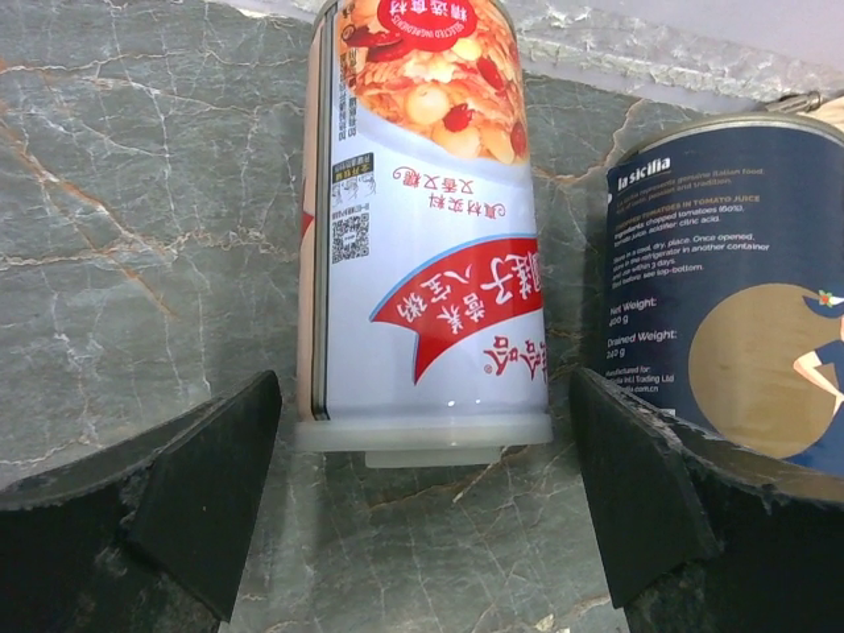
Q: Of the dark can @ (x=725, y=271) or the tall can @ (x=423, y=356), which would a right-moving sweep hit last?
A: The dark can.
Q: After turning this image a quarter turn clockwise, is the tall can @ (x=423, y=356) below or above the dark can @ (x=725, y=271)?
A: Above.
